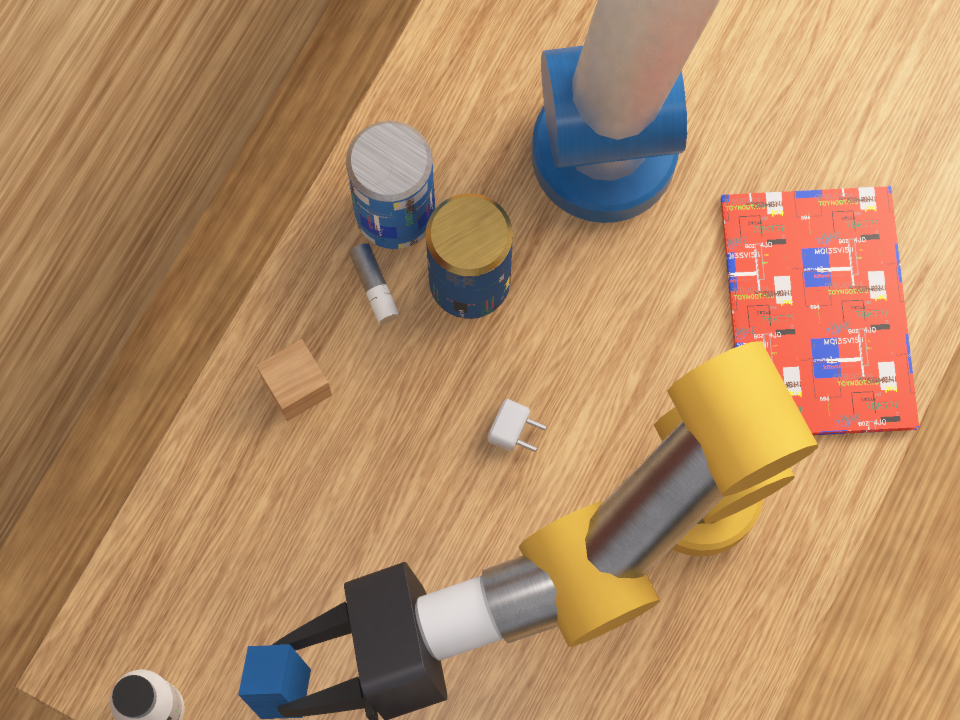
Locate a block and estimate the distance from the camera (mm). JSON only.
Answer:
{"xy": [294, 380], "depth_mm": 1551}

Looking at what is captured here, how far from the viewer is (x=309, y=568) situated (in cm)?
155.3

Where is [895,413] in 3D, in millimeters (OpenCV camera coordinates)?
(330, 42, 1577)

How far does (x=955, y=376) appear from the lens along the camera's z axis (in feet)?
7.694

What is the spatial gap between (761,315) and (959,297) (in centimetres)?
16.4

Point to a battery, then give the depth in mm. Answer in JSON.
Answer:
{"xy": [374, 283], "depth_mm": 1596}

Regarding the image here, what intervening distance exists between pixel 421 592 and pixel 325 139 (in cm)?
108.7

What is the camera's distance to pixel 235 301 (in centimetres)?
236.8

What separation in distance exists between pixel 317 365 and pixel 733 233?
0.356 meters

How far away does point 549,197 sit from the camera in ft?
5.342

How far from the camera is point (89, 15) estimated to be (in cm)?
178.5

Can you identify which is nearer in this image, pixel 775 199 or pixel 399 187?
pixel 399 187

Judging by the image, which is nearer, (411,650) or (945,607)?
(411,650)

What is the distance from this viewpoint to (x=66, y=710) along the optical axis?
5.000 ft

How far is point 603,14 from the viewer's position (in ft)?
4.063

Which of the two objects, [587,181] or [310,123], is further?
[310,123]

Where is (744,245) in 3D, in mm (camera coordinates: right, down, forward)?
(215, -93, 1614)

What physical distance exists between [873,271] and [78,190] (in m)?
0.808

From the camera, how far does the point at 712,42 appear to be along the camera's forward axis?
1.672m
